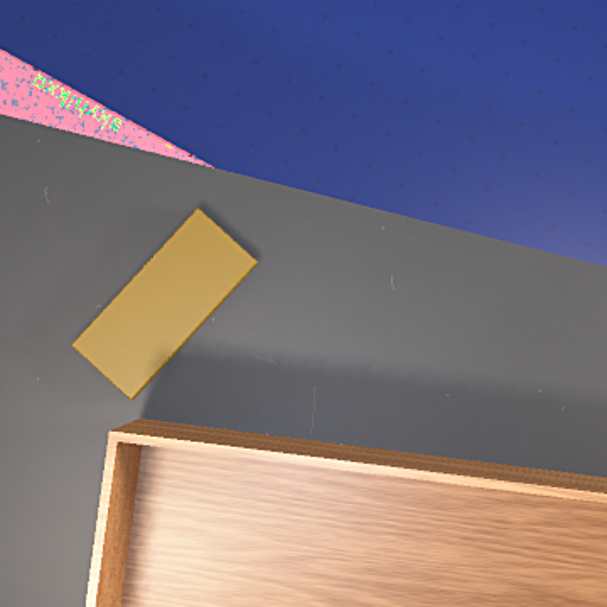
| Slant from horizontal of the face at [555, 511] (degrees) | 0° |
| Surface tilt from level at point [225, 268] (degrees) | 0° |
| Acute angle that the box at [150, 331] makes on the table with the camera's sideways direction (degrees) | 48° |
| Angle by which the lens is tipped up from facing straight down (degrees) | 6° |
